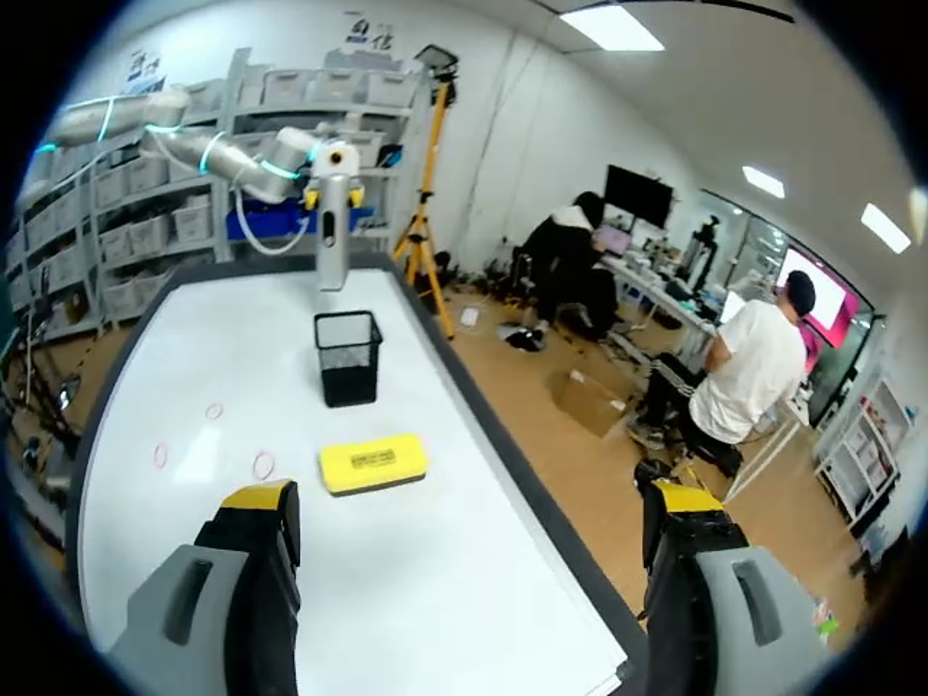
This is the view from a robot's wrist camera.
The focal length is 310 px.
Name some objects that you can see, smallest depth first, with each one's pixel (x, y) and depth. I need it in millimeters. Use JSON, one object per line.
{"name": "yellow whiteboard eraser", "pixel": [395, 460], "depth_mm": 295}
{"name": "black mesh pen holder", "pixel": [347, 342], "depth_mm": 374}
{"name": "white desk", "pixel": [698, 329], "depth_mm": 1312}
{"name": "blue storage bin", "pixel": [284, 219], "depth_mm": 1394}
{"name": "cardboard box", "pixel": [598, 393], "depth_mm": 1465}
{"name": "yellow tripod", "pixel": [416, 237], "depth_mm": 1762}
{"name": "metal storage shelf", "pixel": [395, 189], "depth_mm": 1770}
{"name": "black computer monitor", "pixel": [648, 199], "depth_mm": 1821}
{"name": "laptop", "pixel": [616, 242], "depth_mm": 1887}

